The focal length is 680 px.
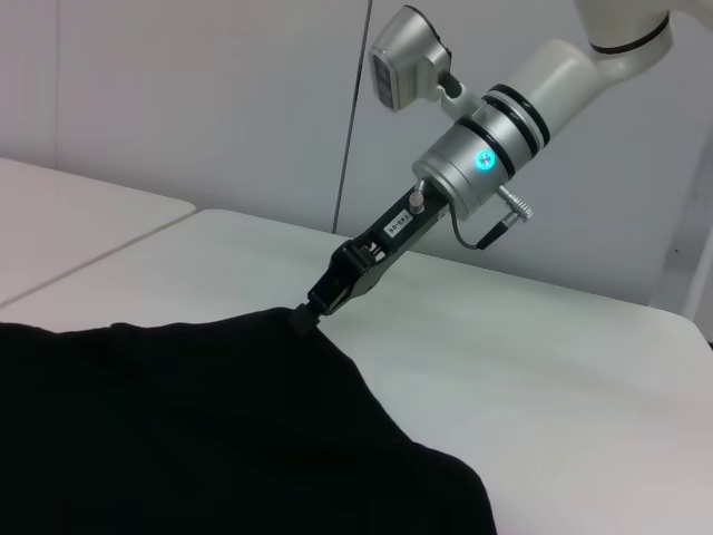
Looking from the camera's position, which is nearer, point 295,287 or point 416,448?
point 416,448

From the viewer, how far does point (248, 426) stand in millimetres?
403

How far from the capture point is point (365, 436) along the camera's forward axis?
413 mm

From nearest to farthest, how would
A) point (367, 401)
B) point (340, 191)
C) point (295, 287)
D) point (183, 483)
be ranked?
1. point (183, 483)
2. point (367, 401)
3. point (295, 287)
4. point (340, 191)

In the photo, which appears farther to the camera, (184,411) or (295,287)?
(295,287)

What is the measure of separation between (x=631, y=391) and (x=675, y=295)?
29.7 cm

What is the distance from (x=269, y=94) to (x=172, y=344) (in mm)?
430

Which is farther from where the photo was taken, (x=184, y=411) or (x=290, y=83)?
(x=290, y=83)

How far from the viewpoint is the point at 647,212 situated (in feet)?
2.53

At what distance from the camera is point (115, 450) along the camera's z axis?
370 millimetres

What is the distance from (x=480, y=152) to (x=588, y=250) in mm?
390

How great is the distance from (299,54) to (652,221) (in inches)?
17.58

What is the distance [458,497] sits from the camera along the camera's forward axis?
0.37 m

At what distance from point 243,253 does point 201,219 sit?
0.378ft

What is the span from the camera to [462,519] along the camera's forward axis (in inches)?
14.04

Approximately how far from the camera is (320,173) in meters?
0.83

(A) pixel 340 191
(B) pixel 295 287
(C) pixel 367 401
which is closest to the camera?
(C) pixel 367 401

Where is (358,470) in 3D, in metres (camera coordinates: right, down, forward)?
(0.005, 0.112, 0.380)

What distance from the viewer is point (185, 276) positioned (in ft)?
2.05

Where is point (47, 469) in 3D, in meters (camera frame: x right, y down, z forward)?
(-0.154, 0.102, 0.350)

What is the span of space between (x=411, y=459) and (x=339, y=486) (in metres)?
0.05

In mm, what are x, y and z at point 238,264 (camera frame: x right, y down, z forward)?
(-109, -6, 675)

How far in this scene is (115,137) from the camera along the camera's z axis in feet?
2.86
